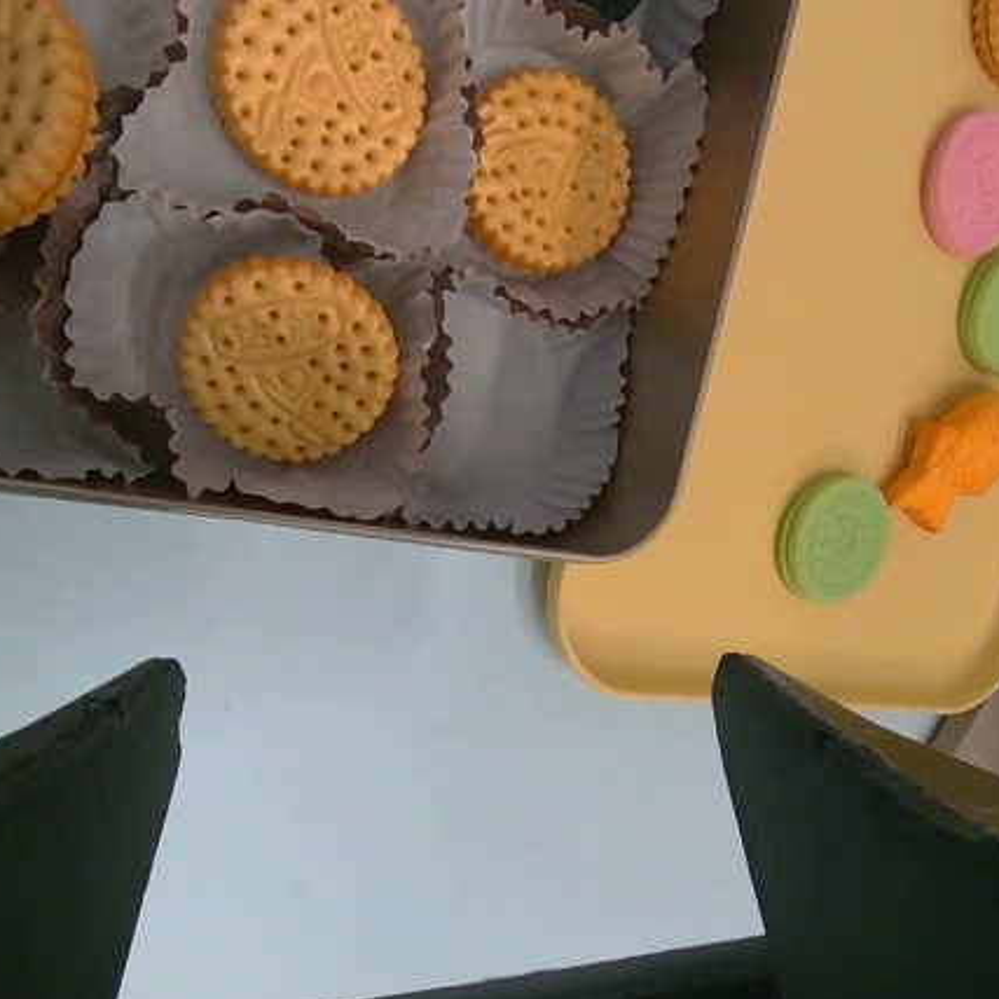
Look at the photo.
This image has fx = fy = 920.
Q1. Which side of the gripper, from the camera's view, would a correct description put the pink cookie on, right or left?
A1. Right.

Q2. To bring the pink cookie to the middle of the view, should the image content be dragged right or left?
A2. Left.

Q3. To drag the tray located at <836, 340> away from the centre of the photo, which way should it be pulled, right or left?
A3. Right.

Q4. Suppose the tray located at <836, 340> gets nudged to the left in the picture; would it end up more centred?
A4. Yes.

